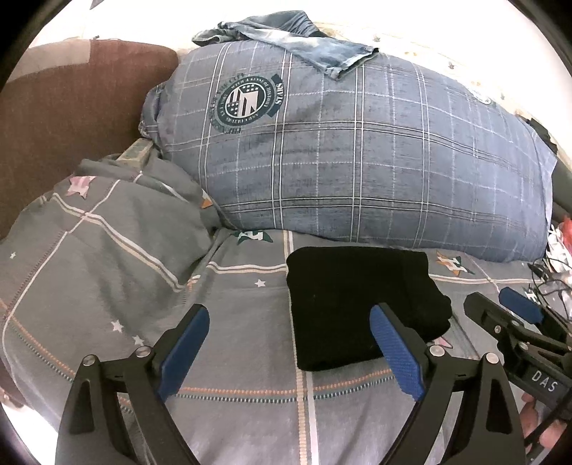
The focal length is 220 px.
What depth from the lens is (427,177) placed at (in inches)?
15.38

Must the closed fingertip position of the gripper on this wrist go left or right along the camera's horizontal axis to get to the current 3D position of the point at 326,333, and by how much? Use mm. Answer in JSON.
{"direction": "right", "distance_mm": 36}

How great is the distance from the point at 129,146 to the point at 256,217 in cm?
39.7

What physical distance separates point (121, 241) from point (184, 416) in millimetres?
243

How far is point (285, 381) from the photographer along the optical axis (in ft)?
0.660

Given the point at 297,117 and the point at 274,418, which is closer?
the point at 274,418

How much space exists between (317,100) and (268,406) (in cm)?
49.3

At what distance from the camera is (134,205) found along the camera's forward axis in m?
0.295

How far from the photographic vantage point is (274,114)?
0.386m

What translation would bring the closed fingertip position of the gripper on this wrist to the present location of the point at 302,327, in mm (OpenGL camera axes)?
(13, -46, -76)

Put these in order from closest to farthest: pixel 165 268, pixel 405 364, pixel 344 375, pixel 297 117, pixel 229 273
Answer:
pixel 405 364 → pixel 344 375 → pixel 165 268 → pixel 229 273 → pixel 297 117

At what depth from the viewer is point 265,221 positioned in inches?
17.55

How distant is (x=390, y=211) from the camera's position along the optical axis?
0.418 metres

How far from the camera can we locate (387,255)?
270 millimetres

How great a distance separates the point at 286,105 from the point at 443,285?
1.484ft

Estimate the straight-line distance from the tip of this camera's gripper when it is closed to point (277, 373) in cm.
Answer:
12.9

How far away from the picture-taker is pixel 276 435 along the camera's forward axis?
152 mm

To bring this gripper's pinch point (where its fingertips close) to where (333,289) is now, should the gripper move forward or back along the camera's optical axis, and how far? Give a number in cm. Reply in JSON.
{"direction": "forward", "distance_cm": 10.7}

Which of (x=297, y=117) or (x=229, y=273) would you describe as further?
(x=297, y=117)

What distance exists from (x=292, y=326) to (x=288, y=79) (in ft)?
1.482

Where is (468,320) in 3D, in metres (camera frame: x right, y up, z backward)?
(0.280, -0.118, -0.246)

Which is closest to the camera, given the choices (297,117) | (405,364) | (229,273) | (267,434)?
(405,364)

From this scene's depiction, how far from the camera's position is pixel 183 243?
34.1cm

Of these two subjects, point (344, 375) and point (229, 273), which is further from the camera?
point (229, 273)

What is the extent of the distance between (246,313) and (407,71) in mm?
586

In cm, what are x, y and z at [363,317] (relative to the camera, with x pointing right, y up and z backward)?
(7.6, -7.5, -21.0)

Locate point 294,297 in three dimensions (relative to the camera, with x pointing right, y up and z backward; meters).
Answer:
(0.005, -0.057, -0.238)
